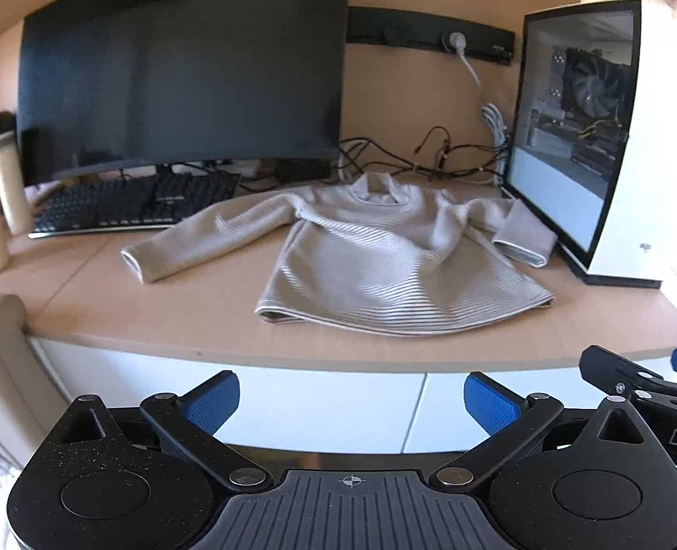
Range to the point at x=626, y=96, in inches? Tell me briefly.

The point at x=626, y=96 appears at a camera distance of 10.6 in.

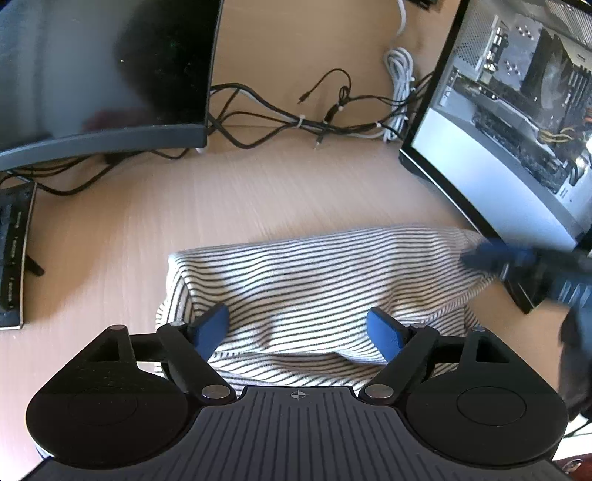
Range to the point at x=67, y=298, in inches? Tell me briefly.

The point at x=67, y=298 appears at a camera distance of 6.4 in.

